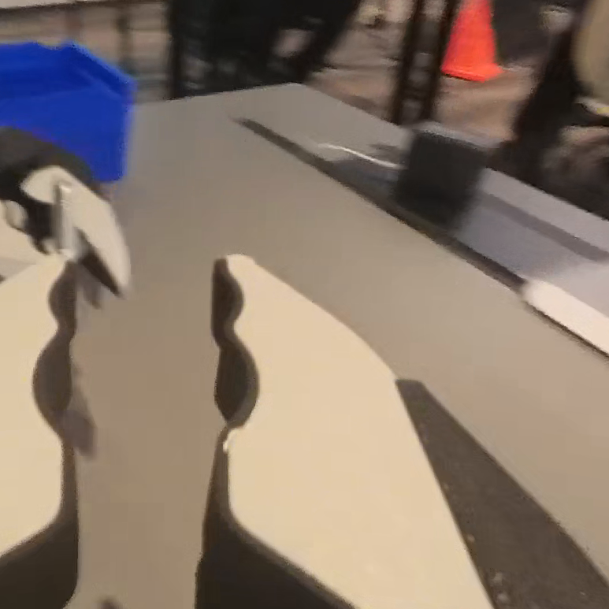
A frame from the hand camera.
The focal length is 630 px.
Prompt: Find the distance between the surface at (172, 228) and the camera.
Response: 22.9 in

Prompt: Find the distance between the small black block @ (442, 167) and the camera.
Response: 26.7 in

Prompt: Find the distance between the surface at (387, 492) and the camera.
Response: 3.2 in

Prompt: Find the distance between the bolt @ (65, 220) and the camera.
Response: 9.7 in

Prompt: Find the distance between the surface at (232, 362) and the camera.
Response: 4.0 in

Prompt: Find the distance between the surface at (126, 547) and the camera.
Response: 12.0 in

